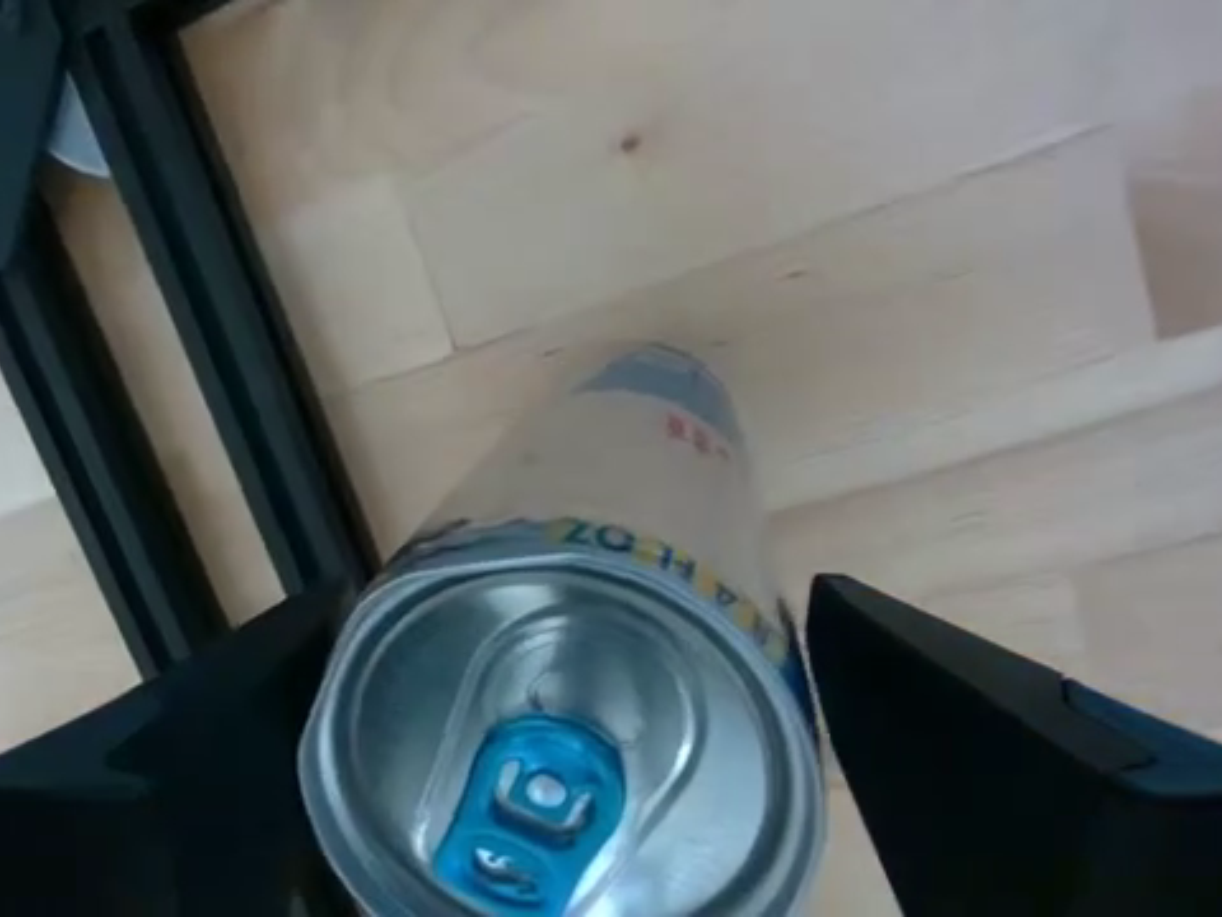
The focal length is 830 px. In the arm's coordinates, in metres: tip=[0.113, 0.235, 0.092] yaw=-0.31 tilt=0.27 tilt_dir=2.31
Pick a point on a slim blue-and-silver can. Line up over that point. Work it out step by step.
Slim blue-and-silver can: pixel (546, 762)
Spot straight below the gripper: (566, 610)
Error right in the picture ≈ 0.001 m
Error up in the picture ≈ -0.009 m
Picture right, in the arm's axes = (cos(yaw), sin(yaw)) = (cos(-0.31), sin(-0.31)) = (0.952, -0.305)
Picture up, in the arm's axes = (-sin(yaw), cos(yaw)) = (0.305, 0.952)
Move = error right * picture right + error up * picture up = 0.001 * (0.952, -0.305) + (-0.009) * (0.305, 0.952) = (-0.002, -0.009) m
New position = tip + move = (0.113, 0.235) + (-0.002, -0.009) = (0.111, 0.226) m
Distance to move = sqrt((-0.002)^2 + (-0.009)^2) = 0.009 m
Lined up before the move (within 0.02 m)? 0.009 < 0.02, so yes
